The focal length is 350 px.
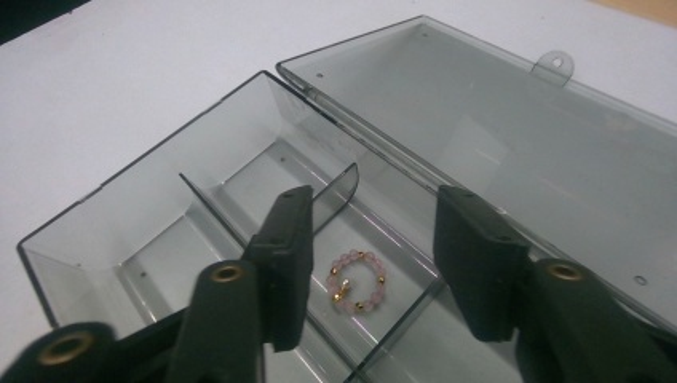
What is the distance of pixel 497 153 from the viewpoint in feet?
0.577

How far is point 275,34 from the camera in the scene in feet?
0.843

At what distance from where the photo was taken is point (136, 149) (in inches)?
8.43

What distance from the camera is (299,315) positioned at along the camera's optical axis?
0.075 m

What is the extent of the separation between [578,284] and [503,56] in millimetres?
187

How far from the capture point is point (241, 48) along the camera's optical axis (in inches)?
9.96

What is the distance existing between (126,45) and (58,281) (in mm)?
217

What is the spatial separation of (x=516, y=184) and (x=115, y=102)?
258 mm

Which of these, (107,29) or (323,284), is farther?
(107,29)

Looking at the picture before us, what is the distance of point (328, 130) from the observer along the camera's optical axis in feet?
0.507

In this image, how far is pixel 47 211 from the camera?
0.198 m

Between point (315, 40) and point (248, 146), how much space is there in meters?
0.109

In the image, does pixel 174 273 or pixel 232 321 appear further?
pixel 174 273

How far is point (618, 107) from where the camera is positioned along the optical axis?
0.593ft

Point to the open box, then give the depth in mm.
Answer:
[120, 232], 159 mm

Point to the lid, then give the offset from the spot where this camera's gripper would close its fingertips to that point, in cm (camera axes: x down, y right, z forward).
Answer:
(494, 136), offset (-3.5, 7.3, 6.9)

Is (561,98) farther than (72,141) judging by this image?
No

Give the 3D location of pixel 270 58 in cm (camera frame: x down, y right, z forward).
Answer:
(-9.3, -4.7, 24.3)

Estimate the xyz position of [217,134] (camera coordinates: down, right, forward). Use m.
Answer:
(-0.027, -0.058, 0.167)
